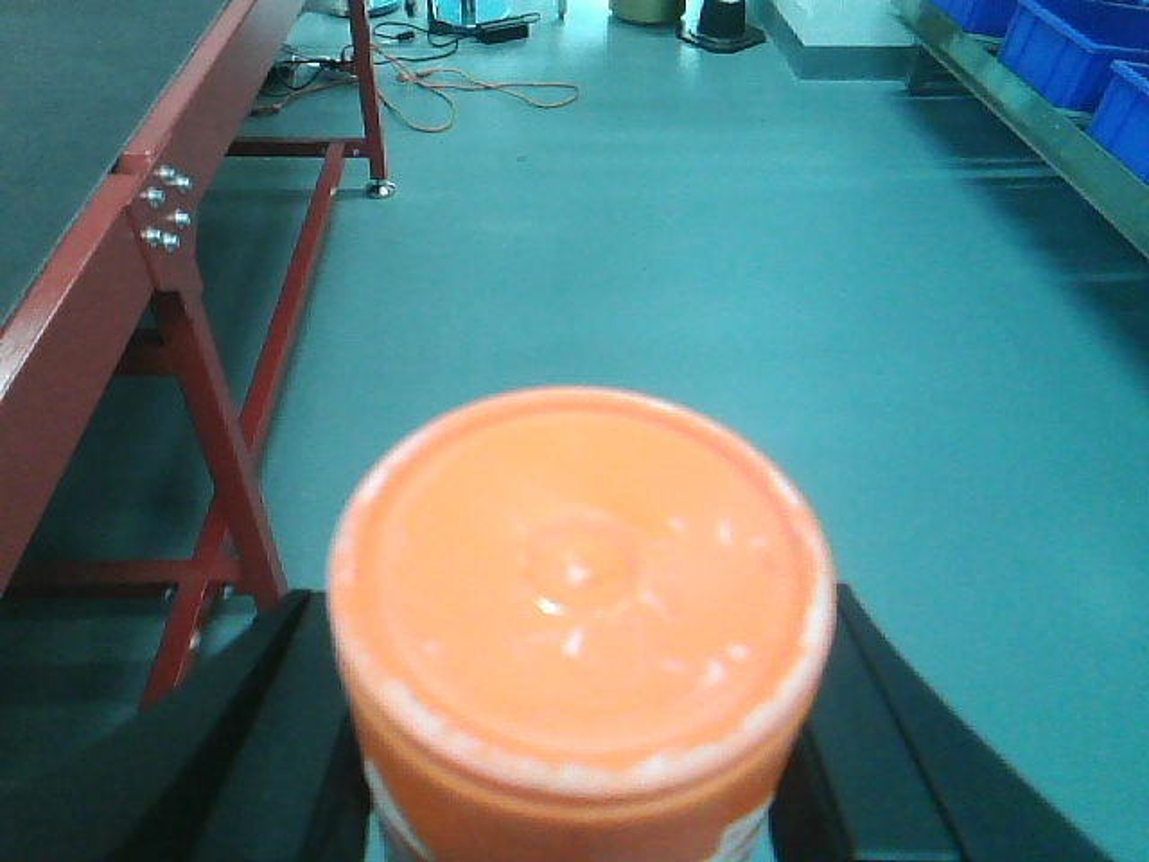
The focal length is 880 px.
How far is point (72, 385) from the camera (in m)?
0.701
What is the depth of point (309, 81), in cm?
271.7
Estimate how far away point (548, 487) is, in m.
0.098
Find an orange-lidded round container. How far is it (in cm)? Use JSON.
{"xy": [584, 593], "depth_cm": 8.8}
